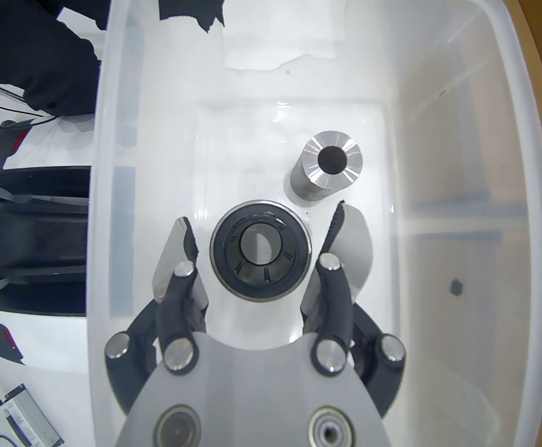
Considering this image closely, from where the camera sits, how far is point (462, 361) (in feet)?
0.347

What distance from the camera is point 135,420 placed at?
0.143 feet

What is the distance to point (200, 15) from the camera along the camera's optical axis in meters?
0.103

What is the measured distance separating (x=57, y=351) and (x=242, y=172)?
1.864ft

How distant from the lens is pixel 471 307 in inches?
4.08

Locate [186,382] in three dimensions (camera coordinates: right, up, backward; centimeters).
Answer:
(-2.0, -4.4, -5.1)

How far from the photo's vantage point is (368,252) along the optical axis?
9.0 centimetres

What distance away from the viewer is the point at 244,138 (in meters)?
0.178

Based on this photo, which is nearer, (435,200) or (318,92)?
(435,200)

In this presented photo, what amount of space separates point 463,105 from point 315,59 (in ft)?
0.433

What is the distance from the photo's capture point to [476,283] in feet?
0.333

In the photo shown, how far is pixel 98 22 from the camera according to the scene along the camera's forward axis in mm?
380

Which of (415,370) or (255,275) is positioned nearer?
(255,275)

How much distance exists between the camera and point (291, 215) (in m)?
0.103

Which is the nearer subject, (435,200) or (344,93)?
(435,200)

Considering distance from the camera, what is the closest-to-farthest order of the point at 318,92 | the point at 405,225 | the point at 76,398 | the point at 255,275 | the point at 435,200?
the point at 255,275 < the point at 435,200 < the point at 405,225 < the point at 318,92 < the point at 76,398

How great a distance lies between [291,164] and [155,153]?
11.7 centimetres

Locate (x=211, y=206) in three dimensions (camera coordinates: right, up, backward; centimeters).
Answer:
(-4.5, 0.7, -17.3)

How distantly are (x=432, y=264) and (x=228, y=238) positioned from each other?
14.0 cm

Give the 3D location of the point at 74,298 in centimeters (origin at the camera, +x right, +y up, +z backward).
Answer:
(-43.4, -19.3, -44.1)

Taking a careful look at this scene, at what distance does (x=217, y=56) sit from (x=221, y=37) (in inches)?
0.93

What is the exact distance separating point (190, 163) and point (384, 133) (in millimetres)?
175

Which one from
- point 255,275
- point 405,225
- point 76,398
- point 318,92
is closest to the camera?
point 255,275
